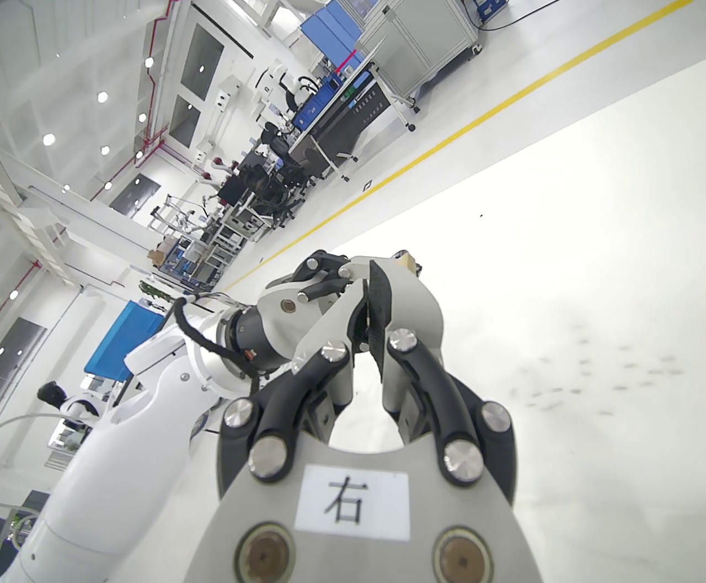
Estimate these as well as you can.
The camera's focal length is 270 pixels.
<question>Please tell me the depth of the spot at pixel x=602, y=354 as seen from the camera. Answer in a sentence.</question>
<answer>From the lens, the spot at pixel x=602, y=354 is about 196 mm away.</answer>
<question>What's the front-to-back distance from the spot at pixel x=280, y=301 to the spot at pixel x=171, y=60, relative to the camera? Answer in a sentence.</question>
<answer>The range offset of the spot at pixel x=171, y=60 beyond the spot at pixel x=280, y=301 is 4114 mm.</answer>
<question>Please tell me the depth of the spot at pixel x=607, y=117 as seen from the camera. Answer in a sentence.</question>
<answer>In camera coordinates, the spot at pixel x=607, y=117 has a depth of 282 mm.</answer>
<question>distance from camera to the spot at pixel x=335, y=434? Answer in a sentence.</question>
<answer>The photo places the spot at pixel x=335, y=434 at a depth of 377 mm.</answer>
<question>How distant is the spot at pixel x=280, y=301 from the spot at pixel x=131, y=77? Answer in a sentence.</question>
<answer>The direct distance between the spot at pixel x=131, y=77 and the spot at pixel x=280, y=301 works out to 5874 mm.</answer>
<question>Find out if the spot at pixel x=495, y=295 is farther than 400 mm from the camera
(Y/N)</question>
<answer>N</answer>
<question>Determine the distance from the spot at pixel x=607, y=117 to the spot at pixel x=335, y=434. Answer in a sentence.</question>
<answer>The real-world distance between the spot at pixel x=607, y=117 and the spot at pixel x=335, y=434 is approximately 532 mm.</answer>
